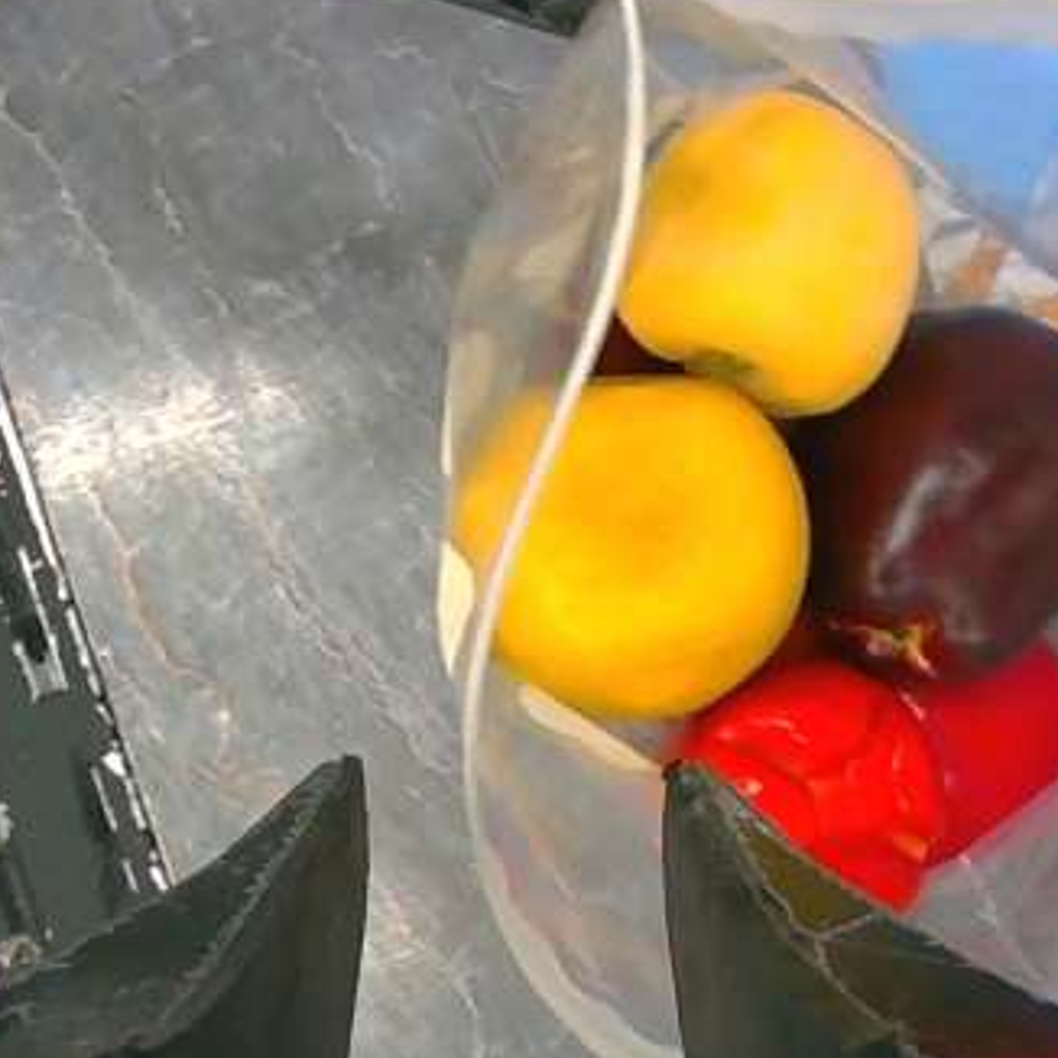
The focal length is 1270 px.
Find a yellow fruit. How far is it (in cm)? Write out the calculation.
Pixel: (770, 280)
Edge pixels: (713, 376), (843, 114)
Size in pixels = sqrt((843 - 713)^2 + (376 - 114)^2) = 292 px
True size ≈ 5.8 cm
Distance from the camera = focal length * true size / size in pixels = 1270 * 5.8 / 292 = 25.2 cm
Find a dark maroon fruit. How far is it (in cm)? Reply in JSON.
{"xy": [971, 485], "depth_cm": 25.0}
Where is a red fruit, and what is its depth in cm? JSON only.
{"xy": [822, 744], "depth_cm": 26.4}
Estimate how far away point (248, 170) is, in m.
0.38
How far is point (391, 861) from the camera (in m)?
0.38
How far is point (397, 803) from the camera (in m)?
0.38
